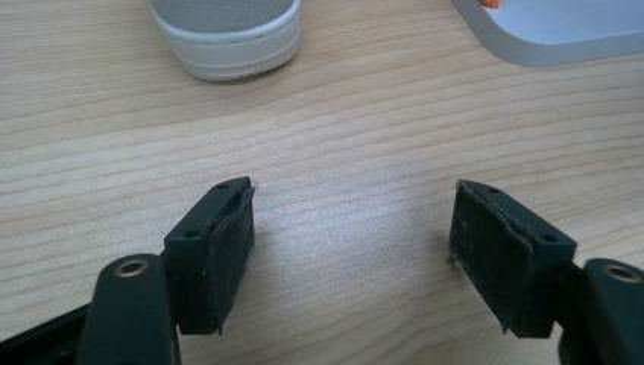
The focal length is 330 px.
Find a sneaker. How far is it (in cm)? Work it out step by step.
Location: (233, 37)
Endpoints: (167, 40), (298, 40)
Span in the image = 298 − 167 = 131 px
True span ≈ 5.2 cm
Distance = focal length × true span / span in the image = 330 × 5.2 / 131 = 13.1 cm
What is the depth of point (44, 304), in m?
0.096
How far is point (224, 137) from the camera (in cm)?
12.8
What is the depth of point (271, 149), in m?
0.126
